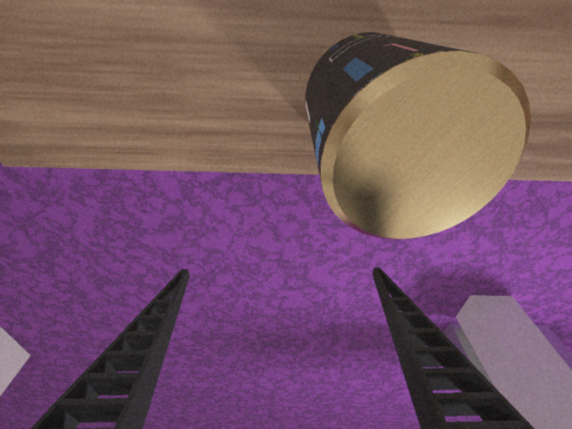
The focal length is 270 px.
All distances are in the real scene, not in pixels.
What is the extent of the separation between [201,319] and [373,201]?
6.129 ft

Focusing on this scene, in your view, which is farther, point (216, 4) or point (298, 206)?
point (298, 206)

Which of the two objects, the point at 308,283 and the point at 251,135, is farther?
the point at 308,283

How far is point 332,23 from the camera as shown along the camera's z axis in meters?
0.164

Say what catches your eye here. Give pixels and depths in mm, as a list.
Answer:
- can (412, 132): 91 mm

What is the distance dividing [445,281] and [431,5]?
1.678 metres

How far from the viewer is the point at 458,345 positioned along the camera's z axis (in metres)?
1.678

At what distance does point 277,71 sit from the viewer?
0.179 metres

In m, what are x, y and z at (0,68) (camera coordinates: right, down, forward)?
(-0.185, -0.095, 0.177)

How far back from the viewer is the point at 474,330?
156.6 cm

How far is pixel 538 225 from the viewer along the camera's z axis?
4.257 ft

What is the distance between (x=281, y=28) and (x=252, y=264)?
135.5cm

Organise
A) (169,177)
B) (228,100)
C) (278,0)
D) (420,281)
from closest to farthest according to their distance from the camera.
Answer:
(278,0) → (228,100) → (169,177) → (420,281)

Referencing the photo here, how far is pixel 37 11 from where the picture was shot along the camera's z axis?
16.0cm

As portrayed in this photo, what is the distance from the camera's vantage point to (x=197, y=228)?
4.278 ft

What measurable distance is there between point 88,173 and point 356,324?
1.693 meters

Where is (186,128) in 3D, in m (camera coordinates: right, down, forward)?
(-0.073, -0.063, 0.201)

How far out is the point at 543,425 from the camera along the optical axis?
1.146 meters
